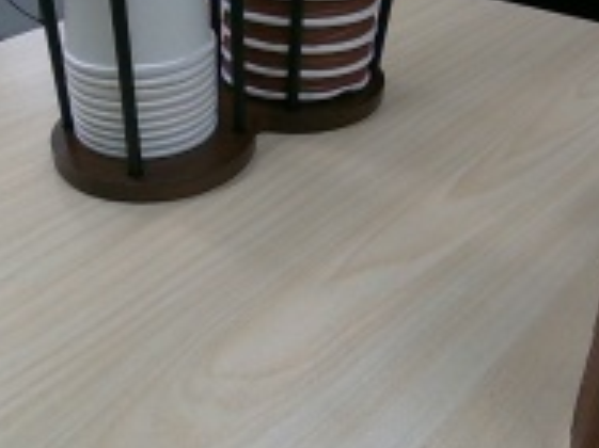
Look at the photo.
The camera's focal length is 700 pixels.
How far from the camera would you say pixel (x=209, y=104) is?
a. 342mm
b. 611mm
a.
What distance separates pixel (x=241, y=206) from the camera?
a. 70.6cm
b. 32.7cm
b.
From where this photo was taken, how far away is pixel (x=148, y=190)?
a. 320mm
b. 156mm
a.
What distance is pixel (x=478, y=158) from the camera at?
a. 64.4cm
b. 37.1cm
b.
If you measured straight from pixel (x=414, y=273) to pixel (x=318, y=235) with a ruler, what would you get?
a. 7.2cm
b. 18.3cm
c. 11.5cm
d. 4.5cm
d.
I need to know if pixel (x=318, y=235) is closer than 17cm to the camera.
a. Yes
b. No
b.
